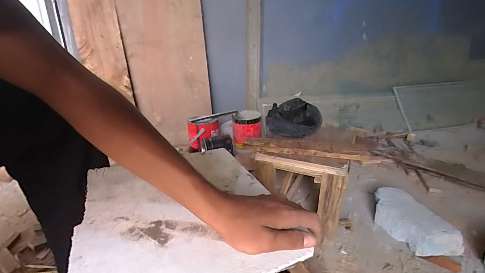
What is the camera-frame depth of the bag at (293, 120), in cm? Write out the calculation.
Edge pixels: (265, 118), (321, 118)
Physical size across the view ≈ 19.1 cm
Size in pixels = 321 - 265 = 56 px
Focal length ≈ 240 px
Depth = focal length * physical size / size in pixels = 240 * 19.1 / 56 = 81.9 cm
